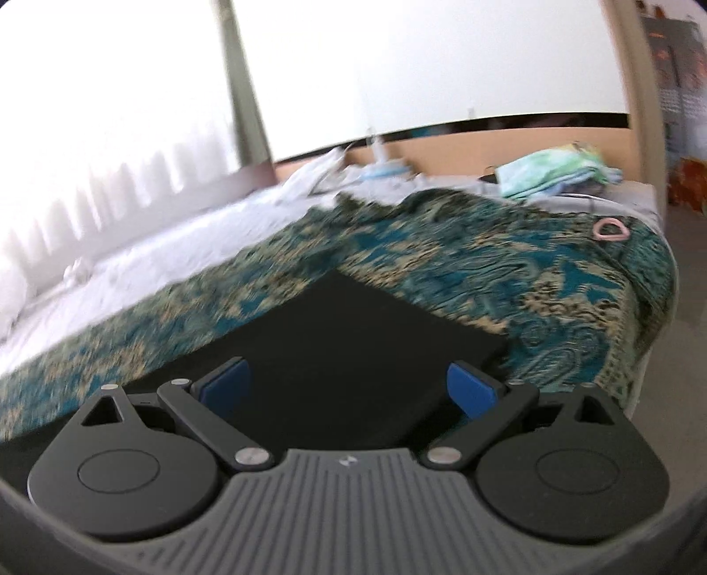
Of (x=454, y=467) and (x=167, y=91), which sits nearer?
(x=454, y=467)

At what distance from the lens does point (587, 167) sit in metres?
0.38

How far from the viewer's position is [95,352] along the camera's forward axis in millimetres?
365

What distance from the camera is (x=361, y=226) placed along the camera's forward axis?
0.50 meters

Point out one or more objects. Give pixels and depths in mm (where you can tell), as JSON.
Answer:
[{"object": "pink ring", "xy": [610, 230]}, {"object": "bedspread", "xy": [486, 266], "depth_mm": 289}, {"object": "pants", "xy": [354, 336], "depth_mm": 255}]

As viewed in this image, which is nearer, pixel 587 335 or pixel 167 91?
pixel 587 335

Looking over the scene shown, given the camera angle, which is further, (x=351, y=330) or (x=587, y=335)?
(x=351, y=330)

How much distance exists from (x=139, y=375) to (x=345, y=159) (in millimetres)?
1005

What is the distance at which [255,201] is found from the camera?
1253 mm

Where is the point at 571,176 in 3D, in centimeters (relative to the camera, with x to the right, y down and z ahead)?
(33.0, -15.7, 39.7)

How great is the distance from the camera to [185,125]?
1430 mm

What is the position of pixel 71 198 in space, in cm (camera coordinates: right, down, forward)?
(-135.1, -40.1, 114.5)

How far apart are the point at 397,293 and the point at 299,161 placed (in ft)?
4.21

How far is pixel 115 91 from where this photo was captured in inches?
45.14

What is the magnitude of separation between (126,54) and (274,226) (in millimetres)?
1508

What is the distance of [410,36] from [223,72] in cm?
125.3

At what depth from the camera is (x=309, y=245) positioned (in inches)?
20.25

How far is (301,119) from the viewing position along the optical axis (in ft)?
4.11
